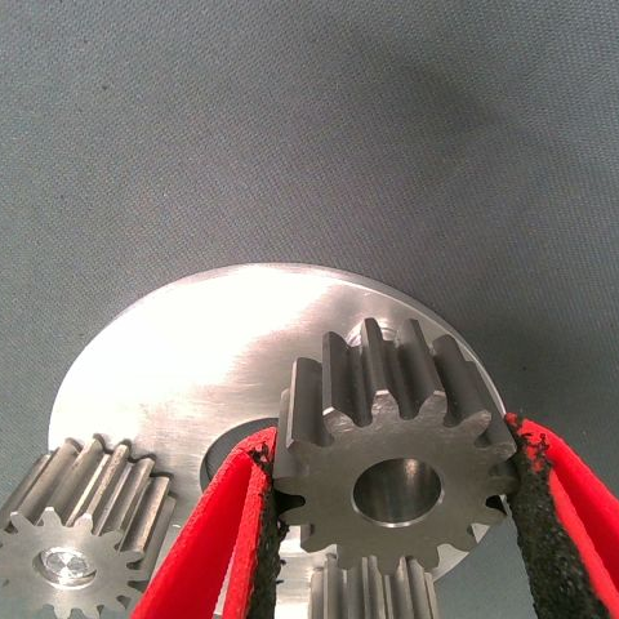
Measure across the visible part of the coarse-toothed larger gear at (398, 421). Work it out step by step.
True size ~ 4.6 cm
Edge pixels: (389, 572), (404, 323)
Apparent size = sqrt((404 - 389)**2 + (572 - 323)**2) = 249 px
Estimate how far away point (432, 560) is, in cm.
9.1
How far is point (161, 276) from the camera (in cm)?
12.7
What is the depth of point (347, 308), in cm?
12.7
